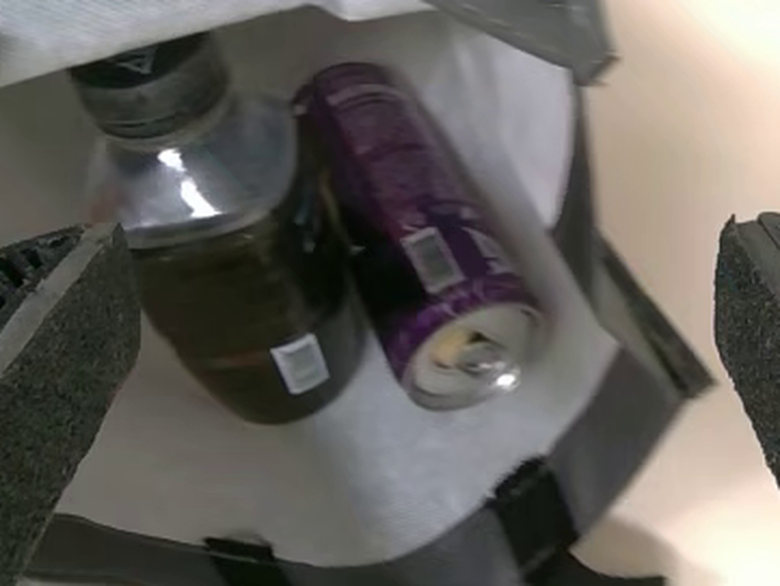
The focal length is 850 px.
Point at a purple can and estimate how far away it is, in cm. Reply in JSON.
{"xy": [450, 305], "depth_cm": 27.8}
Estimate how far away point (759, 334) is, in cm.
10.0
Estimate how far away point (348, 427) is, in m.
0.326
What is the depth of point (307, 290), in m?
0.287
